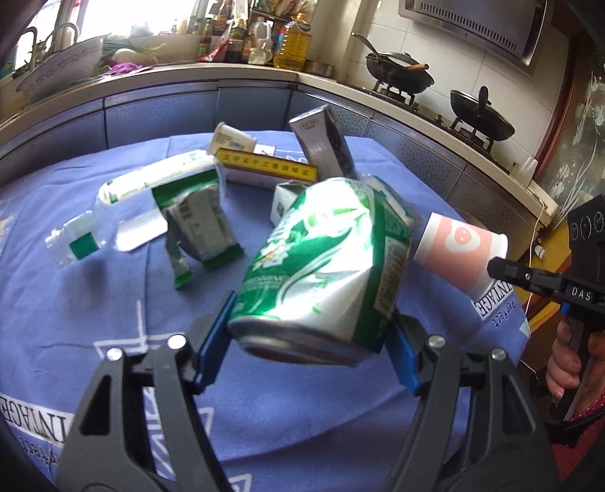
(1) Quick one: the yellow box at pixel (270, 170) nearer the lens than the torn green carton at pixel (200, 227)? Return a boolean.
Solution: False
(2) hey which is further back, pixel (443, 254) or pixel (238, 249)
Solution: Pixel (238, 249)
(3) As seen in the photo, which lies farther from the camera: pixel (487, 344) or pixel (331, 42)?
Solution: Pixel (331, 42)
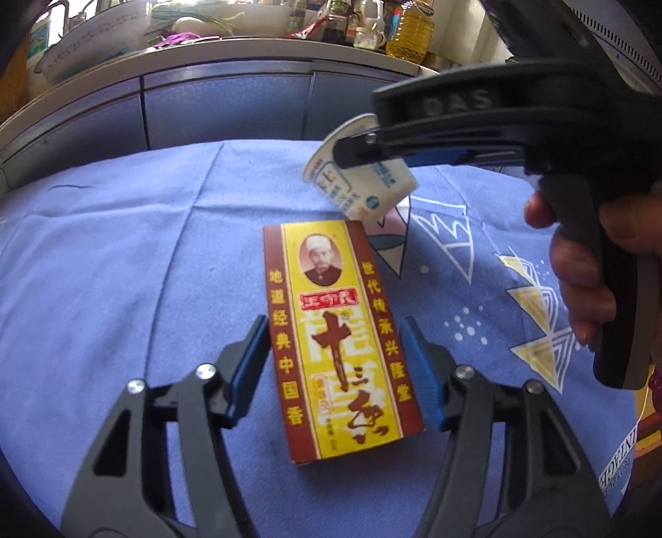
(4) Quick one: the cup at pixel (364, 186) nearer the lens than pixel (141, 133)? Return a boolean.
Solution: True
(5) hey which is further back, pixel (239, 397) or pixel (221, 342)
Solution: Pixel (221, 342)
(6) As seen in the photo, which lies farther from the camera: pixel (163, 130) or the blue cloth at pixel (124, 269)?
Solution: Pixel (163, 130)
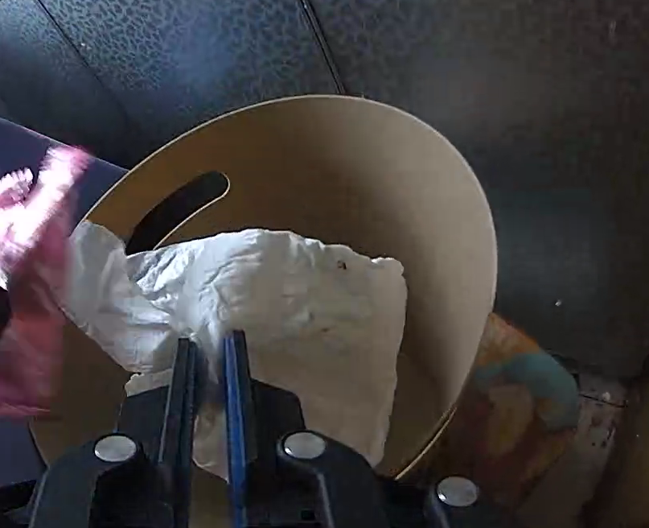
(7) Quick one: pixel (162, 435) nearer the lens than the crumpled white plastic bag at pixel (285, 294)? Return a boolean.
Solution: True
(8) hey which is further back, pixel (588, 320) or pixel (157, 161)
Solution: Pixel (588, 320)
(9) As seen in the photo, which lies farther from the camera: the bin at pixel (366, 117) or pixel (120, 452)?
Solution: The bin at pixel (366, 117)
